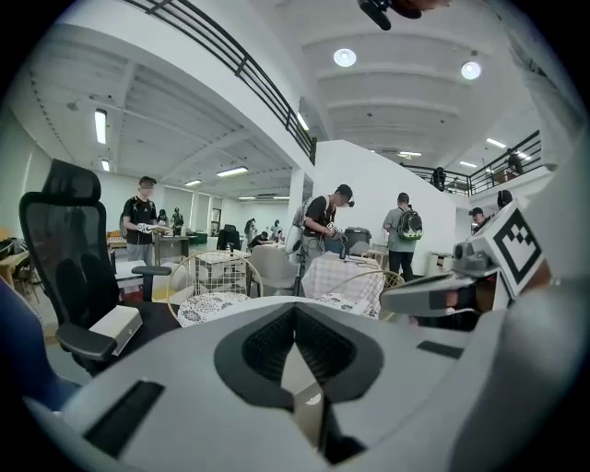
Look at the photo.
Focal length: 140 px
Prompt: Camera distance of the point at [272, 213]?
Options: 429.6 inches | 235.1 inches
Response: 235.1 inches

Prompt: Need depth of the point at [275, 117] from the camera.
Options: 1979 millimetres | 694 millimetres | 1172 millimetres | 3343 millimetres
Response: 1979 millimetres

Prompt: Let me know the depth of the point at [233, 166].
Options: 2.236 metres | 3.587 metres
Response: 3.587 metres

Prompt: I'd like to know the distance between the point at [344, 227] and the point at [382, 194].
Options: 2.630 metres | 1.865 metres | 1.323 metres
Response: 1.323 metres

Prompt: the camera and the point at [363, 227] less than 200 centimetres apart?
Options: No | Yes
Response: No

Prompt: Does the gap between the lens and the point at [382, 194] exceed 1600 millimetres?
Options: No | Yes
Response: Yes

